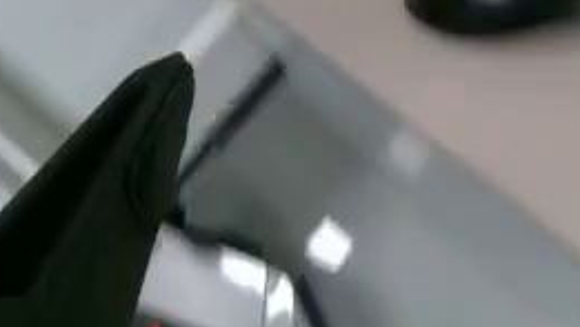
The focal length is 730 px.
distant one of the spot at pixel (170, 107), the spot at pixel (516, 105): The spot at pixel (516, 105).
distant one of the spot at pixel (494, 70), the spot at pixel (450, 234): The spot at pixel (450, 234).
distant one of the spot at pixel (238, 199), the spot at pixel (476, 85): The spot at pixel (238, 199).
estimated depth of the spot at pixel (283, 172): 1048 mm.
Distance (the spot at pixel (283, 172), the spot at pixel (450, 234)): 252 mm.
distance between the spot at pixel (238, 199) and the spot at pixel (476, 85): 816 mm.
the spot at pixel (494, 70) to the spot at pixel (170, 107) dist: 176 mm.
